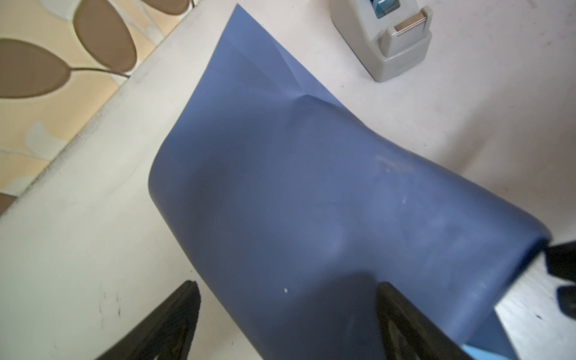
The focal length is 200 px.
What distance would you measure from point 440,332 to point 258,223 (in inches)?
3.58

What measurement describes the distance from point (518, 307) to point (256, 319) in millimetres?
181

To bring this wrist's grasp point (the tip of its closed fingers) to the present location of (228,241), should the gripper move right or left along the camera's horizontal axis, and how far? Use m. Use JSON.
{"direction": "left", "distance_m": 0.036}

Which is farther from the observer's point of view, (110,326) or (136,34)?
(136,34)

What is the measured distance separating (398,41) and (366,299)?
7.52 inches

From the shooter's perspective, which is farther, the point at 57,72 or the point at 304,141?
the point at 57,72

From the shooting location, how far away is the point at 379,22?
0.19m

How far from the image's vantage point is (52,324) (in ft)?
0.80

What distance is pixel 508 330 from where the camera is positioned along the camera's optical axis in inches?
5.42

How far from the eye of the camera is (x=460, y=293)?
8.9 centimetres

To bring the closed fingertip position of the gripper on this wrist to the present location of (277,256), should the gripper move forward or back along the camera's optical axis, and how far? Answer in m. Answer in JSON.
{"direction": "forward", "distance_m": 0.021}

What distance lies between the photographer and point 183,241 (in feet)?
0.45

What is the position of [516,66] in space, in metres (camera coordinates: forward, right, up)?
(0.177, 0.202, 0.094)

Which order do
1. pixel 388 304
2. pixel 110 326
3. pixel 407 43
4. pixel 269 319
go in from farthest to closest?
pixel 110 326 > pixel 407 43 > pixel 269 319 > pixel 388 304

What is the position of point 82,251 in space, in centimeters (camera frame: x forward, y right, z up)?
(26.1, -26.8, -8.7)

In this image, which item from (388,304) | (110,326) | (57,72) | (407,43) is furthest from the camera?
(57,72)

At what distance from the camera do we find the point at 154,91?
0.30 metres

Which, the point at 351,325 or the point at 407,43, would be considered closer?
the point at 351,325

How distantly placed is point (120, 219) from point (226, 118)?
22.4 centimetres

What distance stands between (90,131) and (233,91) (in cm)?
32.7

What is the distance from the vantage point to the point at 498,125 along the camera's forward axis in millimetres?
169

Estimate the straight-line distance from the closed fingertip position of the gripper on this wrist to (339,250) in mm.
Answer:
35

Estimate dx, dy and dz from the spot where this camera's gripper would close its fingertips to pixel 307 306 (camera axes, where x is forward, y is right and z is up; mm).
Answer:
(11, 11, -11)

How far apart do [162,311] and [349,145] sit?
0.11 metres

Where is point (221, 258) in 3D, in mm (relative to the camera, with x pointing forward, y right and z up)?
(124, -41, -45)

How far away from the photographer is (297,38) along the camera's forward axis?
251 millimetres

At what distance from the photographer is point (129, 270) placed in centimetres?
23.4
